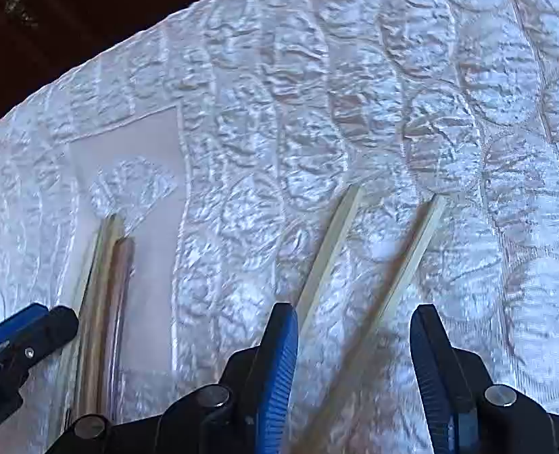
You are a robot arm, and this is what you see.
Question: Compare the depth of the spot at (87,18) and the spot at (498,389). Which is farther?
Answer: the spot at (87,18)

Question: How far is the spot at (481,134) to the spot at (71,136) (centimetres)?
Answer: approximately 23.4 centimeters

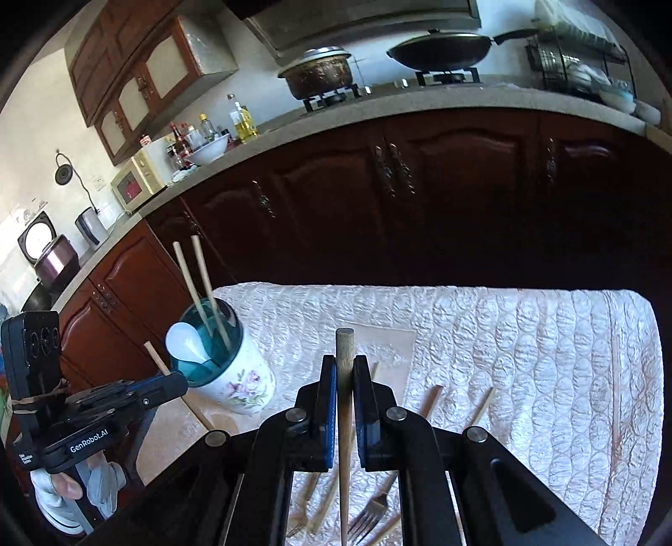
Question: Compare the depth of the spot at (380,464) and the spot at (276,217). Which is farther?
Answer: the spot at (276,217)

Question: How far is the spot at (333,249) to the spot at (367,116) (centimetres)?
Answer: approximately 45.2 centimeters

